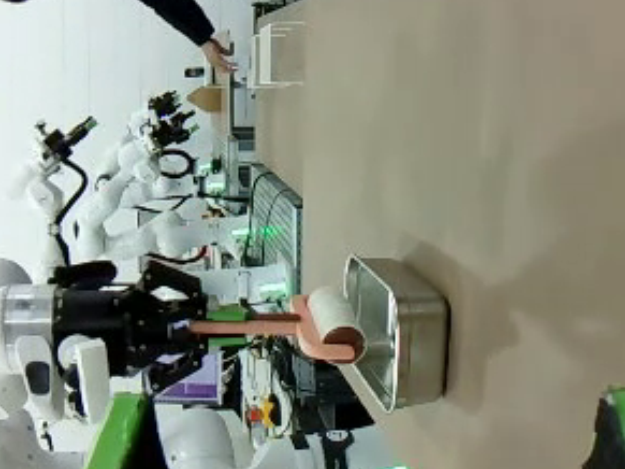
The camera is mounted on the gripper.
Compute the depth of the spot at (520, 231) in camera coordinates.
Options: 1184 mm | 584 mm
Answer: 584 mm
Estimate the distance between the camera and the spot at (422, 444).
Options: 814 mm | 2535 mm | 1437 mm | 462 mm
Answer: 814 mm
Find the depth of the spot at (5, 80).
Options: 4667 mm | 2112 mm | 3140 mm
Answer: 4667 mm
Which sits closer to the camera, the spot at (484, 50) or the spot at (600, 54), in this frame?
Options: the spot at (600, 54) | the spot at (484, 50)
Answer: the spot at (600, 54)
The spot at (355, 20) is how far from the camera?
Options: 1006 mm | 2038 mm
Answer: 1006 mm
What distance is the spot at (119, 16) from the camera at?
Options: 1697 mm | 4777 mm | 2396 mm | 3383 mm
Answer: 4777 mm
What distance is there between the spot at (119, 16) and the spot at (5, 80)?
Options: 1415 mm | 844 mm | 503 mm | 2373 mm
Answer: 844 mm
